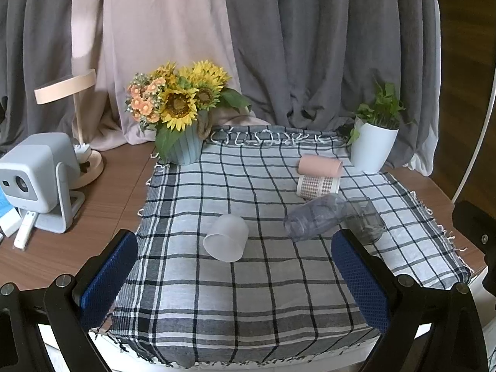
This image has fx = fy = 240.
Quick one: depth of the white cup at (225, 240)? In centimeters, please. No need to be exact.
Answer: 36
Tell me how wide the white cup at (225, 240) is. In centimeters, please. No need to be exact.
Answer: 6
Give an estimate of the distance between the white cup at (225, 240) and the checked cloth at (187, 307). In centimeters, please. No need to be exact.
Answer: 13
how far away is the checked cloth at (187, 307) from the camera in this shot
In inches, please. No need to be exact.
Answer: 12
